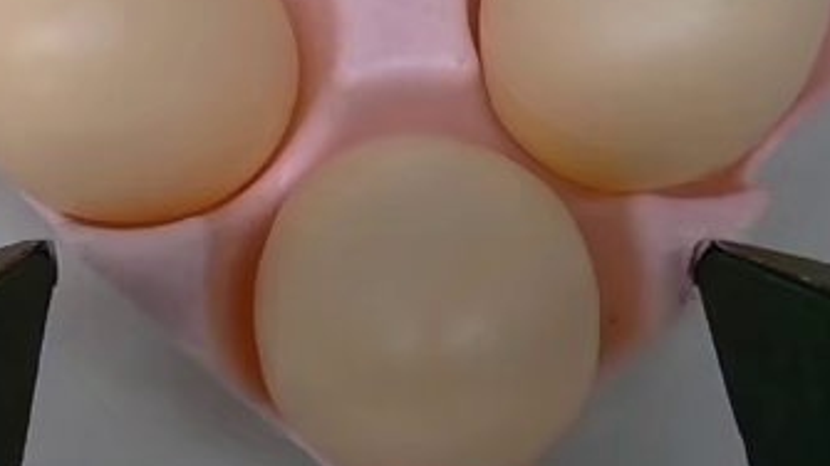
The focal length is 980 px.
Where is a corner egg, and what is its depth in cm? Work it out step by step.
Pixel: (429, 313)
Edges: (253, 314), (598, 314)
Span in the image = 598 − 253 = 345 px
True span ≈ 3.4 cm
Distance = focal length × true span / span in the image = 980 × 3.4 / 345 = 9.7 cm
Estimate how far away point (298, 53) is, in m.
0.118
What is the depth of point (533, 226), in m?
0.096
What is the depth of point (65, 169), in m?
0.104
